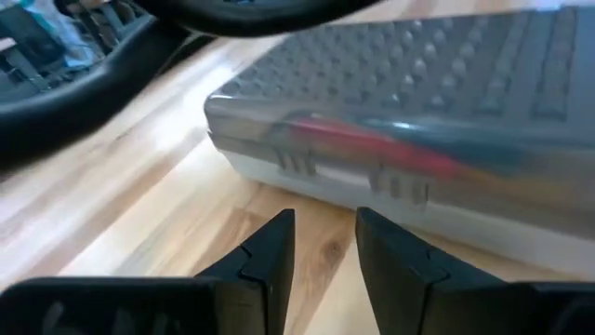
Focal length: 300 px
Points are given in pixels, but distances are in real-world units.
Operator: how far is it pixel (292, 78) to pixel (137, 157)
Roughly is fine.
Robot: 8 inches
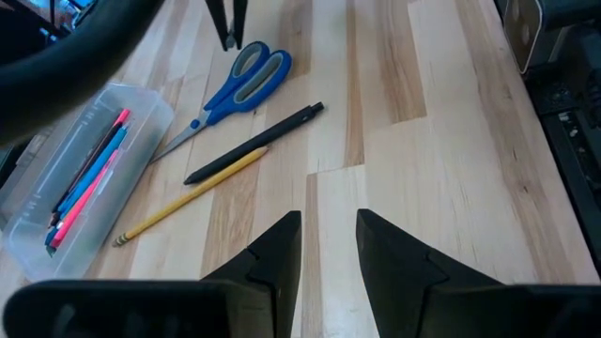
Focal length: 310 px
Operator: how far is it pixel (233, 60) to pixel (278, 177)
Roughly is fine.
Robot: 7 inches
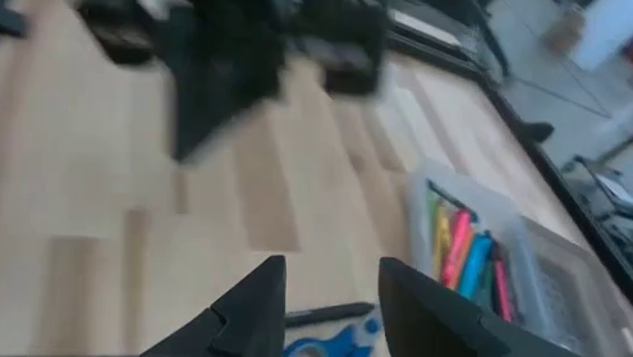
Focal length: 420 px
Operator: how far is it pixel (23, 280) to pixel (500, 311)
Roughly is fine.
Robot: 15 inches
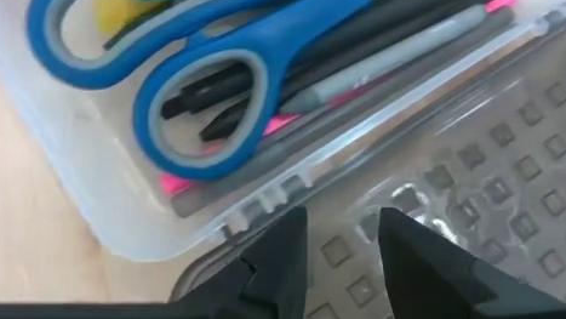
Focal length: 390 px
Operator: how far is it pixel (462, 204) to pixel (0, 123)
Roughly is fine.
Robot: 7 inches
